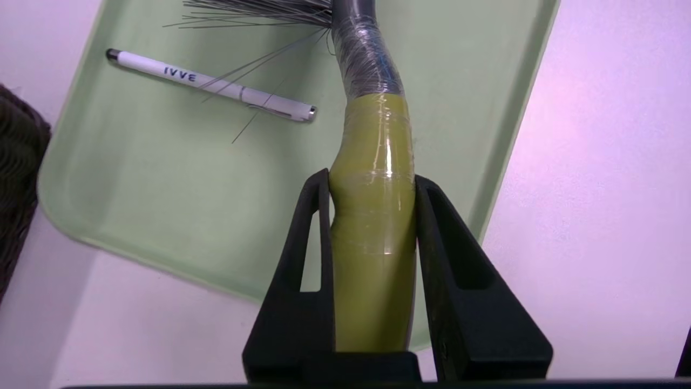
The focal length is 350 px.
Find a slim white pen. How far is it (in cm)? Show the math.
Position in the image: (210, 85)
Endpoints: (106, 52), (313, 116)
Size in pixels = sqrt((313 - 106)^2 + (116 - 52)^2) = 217 px
Real size: about 13.9 cm
Distance from the camera = focal length * real size / size in pixels = 350 * 13.9 / 217 = 22.4 cm
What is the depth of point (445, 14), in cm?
21.9
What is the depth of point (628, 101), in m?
0.214
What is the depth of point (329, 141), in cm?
21.7
